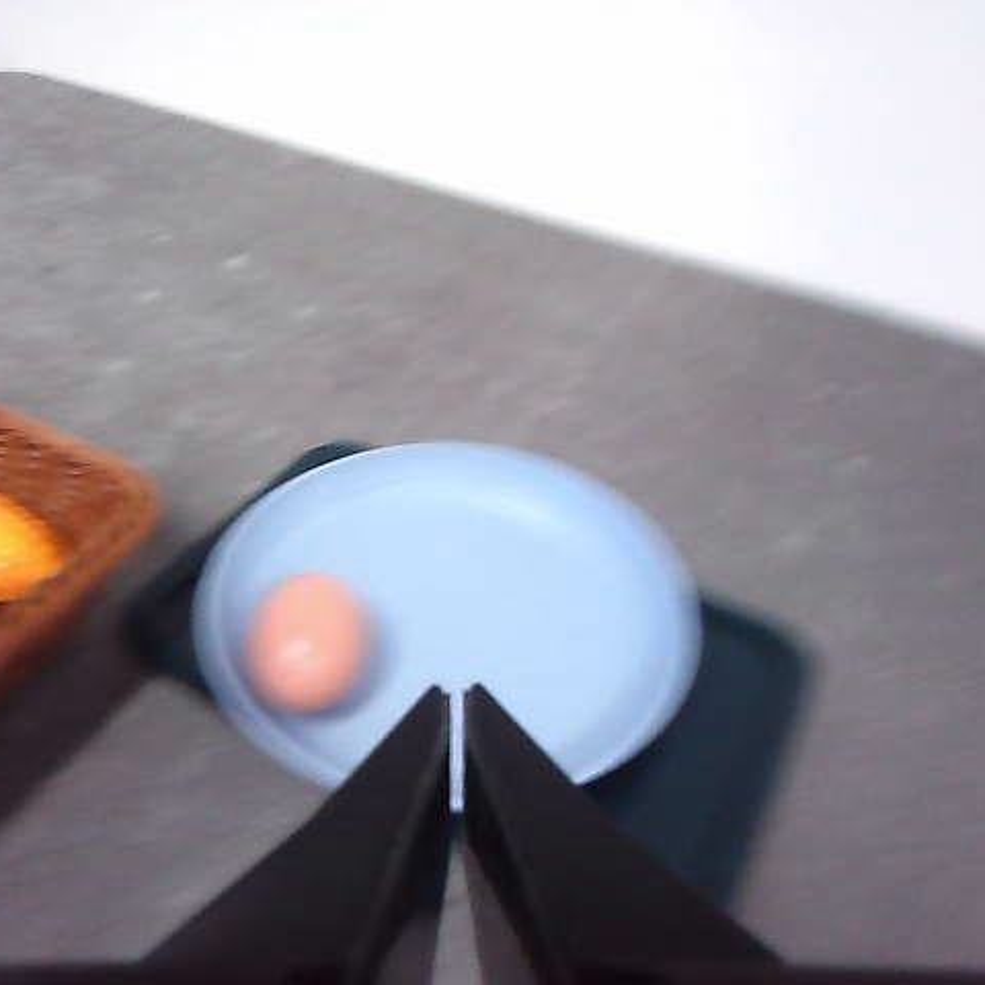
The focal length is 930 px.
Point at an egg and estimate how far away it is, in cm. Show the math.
Location: (304, 655)
Edge pixels: (305, 575), (305, 711)
Apparent size = 711 - 575 = 136 px
Physical size ≈ 5.4 cm
Depth = focal length * physical size / apparent size = 930 * 5.4 / 136 = 36.9 cm
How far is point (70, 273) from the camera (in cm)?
63.5
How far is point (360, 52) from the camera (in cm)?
74.9
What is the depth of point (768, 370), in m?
0.620
